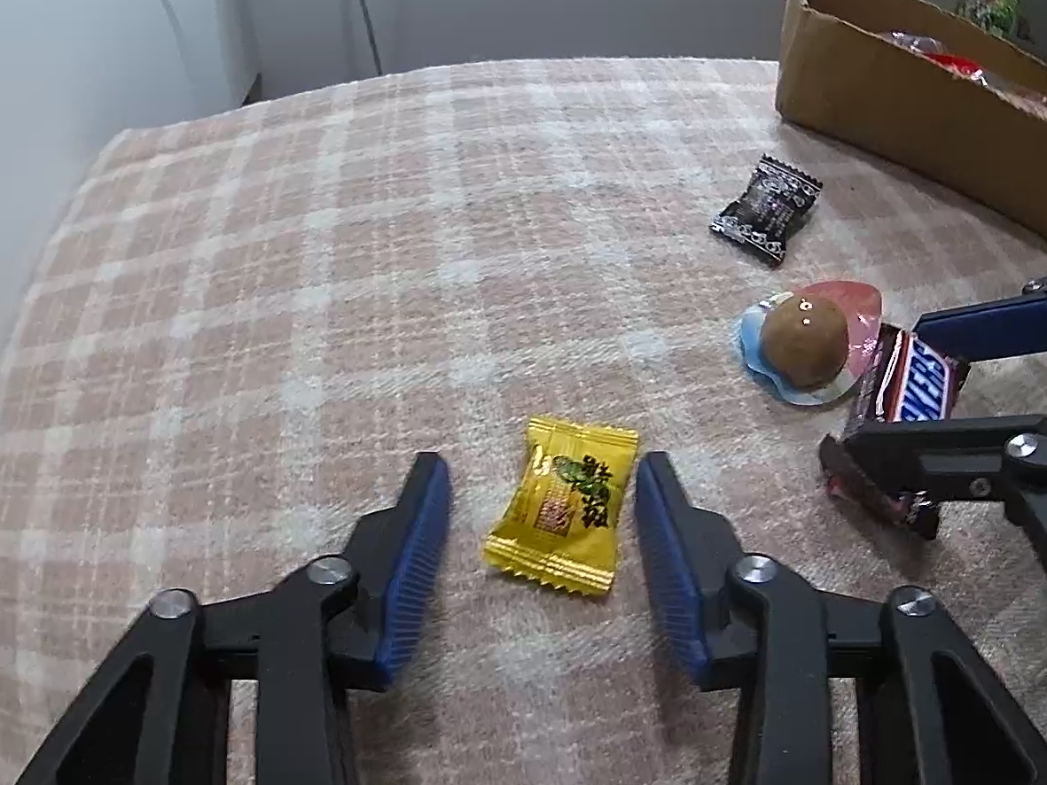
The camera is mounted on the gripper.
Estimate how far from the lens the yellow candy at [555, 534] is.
109 millimeters
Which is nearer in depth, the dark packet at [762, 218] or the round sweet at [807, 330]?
the round sweet
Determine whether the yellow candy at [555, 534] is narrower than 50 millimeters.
yes
